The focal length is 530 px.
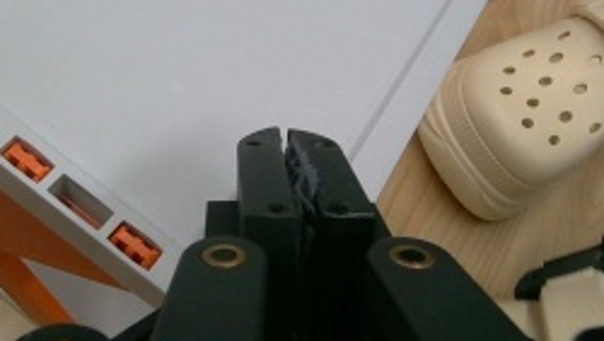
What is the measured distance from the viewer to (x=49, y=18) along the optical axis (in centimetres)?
11.2

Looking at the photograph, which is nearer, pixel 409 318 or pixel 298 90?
pixel 409 318

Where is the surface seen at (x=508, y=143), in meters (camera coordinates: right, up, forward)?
(0.117, 0.015, 0.320)

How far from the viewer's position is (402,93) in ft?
0.461

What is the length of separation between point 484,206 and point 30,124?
0.968 ft

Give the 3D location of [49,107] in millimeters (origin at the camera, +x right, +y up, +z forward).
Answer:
(-52, 13, 103)

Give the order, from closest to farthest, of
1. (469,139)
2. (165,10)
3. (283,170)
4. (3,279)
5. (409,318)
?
(409,318), (283,170), (165,10), (3,279), (469,139)

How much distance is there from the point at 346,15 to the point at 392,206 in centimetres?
20.8

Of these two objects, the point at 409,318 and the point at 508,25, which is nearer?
the point at 409,318

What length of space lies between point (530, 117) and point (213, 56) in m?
0.255

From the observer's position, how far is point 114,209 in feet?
0.315

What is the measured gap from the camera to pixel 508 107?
327 mm

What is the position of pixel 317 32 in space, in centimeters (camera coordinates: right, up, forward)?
(0.4, 3.7, 14.2)

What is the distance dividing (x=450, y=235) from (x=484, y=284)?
0.114ft

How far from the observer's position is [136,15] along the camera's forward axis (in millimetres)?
121

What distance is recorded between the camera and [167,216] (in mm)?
102

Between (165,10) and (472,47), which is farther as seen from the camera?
(472,47)

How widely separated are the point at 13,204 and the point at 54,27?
0.042 meters

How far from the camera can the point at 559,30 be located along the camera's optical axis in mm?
372

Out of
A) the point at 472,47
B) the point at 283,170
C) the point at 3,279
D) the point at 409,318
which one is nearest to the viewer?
the point at 409,318

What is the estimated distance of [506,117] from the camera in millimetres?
324

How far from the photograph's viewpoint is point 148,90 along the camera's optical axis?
4.50 inches

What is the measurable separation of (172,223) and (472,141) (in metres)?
0.262
